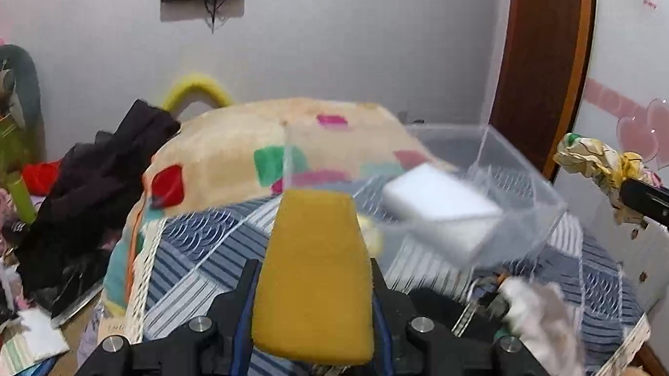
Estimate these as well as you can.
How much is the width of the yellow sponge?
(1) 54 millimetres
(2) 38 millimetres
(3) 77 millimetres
2
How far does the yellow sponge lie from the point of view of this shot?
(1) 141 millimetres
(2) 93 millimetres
2
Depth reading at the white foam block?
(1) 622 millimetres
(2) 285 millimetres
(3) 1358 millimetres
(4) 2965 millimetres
2
